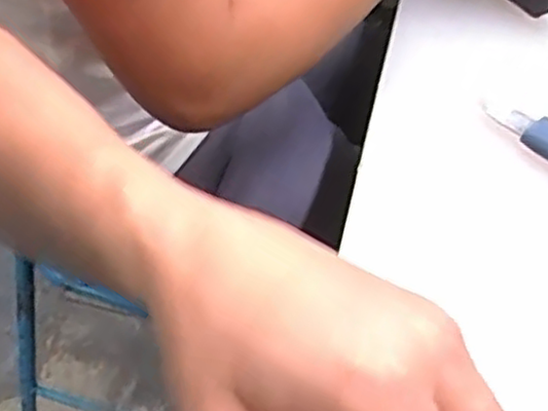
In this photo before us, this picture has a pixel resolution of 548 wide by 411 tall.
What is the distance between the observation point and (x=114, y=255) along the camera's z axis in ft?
0.89

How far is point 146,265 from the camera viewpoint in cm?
25.3

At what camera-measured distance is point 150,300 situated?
0.824ft

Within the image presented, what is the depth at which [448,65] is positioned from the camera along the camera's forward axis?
82.0cm

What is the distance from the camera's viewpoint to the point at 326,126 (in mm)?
783

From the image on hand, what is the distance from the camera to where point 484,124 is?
1.797ft

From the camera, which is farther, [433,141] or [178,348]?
[433,141]

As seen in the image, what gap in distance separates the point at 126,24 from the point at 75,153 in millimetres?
165

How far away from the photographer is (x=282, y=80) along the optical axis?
0.50m

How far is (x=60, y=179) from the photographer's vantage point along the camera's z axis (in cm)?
30.6

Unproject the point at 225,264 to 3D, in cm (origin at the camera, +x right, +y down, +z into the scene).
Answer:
(-1.6, 1.9, 24.2)

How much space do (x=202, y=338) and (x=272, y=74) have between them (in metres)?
0.29

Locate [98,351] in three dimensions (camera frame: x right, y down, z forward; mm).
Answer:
(-289, 241, 1238)

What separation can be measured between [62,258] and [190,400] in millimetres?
124

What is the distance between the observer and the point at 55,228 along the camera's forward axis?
304mm

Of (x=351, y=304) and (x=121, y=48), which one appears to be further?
(x=121, y=48)

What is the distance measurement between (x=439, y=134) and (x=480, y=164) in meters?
0.30

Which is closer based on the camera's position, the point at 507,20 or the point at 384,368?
the point at 384,368

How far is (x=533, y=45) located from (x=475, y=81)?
101 millimetres

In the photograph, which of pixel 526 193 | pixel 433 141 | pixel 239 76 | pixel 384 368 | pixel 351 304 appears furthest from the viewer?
pixel 433 141

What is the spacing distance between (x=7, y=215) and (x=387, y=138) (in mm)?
673

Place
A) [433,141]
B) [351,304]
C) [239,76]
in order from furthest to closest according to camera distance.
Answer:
[433,141], [239,76], [351,304]

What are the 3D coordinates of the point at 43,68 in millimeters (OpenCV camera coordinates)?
(-117, -70, 383)
